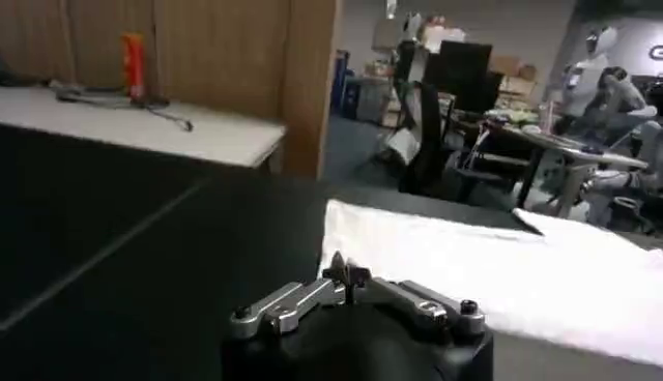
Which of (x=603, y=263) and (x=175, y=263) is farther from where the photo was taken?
(x=603, y=263)

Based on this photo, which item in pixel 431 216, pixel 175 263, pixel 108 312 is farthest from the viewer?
pixel 431 216

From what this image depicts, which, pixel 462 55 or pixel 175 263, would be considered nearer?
pixel 175 263

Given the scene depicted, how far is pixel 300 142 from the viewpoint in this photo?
4.055 feet

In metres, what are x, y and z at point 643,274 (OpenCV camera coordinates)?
(0.448, 0.120, 0.484)

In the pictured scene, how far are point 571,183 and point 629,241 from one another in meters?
1.317

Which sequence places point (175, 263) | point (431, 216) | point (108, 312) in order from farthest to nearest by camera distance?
point (431, 216) → point (175, 263) → point (108, 312)

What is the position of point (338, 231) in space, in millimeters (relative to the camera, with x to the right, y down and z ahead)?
(13, 58, 490)

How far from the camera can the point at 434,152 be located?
5.538ft

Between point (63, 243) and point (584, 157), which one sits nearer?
point (63, 243)

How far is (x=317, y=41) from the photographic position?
3.554 feet

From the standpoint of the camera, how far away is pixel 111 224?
1.398 feet

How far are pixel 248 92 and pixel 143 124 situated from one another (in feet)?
1.851

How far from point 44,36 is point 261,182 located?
155.4cm

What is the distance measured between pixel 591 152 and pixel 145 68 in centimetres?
195.1

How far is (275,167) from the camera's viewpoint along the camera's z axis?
1.289 metres

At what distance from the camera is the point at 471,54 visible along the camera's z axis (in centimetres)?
223.2

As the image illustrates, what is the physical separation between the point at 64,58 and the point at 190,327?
1.773 m

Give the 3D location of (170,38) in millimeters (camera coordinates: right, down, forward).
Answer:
(-626, -600, 1339)

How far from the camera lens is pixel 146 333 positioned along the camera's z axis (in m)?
0.282

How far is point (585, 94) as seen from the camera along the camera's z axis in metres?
2.680

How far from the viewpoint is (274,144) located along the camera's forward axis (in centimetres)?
98.0

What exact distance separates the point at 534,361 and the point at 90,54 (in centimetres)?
177.0
